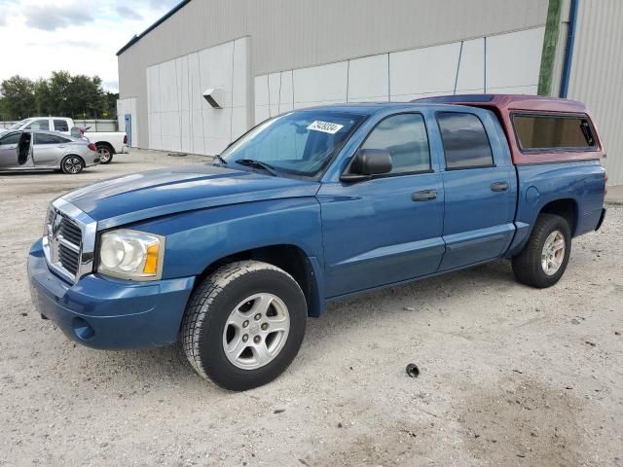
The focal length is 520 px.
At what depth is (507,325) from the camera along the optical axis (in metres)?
4.29

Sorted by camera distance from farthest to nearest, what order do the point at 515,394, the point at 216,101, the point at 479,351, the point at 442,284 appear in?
1. the point at 216,101
2. the point at 442,284
3. the point at 479,351
4. the point at 515,394

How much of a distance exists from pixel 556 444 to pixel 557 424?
0.19 m

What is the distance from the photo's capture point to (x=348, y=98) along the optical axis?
1661 centimetres

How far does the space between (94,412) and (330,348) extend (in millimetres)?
1618

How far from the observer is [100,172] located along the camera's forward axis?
17.2 m

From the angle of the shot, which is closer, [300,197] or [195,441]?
[195,441]

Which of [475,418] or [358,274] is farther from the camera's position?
[358,274]

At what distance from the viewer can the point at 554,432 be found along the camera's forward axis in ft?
9.27

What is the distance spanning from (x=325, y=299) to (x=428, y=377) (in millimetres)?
842

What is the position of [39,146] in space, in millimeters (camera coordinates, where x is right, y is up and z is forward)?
(-8018, 2567, 15453)

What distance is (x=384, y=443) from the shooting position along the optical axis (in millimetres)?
2715

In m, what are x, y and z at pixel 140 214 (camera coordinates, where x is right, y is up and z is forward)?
(-0.93, 0.10, 2.86)

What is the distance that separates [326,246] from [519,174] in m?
2.22

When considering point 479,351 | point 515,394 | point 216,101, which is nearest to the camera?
point 515,394

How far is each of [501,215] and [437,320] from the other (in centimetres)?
108

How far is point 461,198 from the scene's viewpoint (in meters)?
4.19

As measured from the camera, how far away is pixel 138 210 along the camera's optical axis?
2891 millimetres

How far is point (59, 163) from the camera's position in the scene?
15852mm

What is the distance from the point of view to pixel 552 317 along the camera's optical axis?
448cm

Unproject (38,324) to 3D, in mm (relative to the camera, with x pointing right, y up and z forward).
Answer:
(-2154, -718, 4137)

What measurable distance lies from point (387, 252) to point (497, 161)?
1521 millimetres

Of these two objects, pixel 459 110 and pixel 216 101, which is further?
pixel 216 101
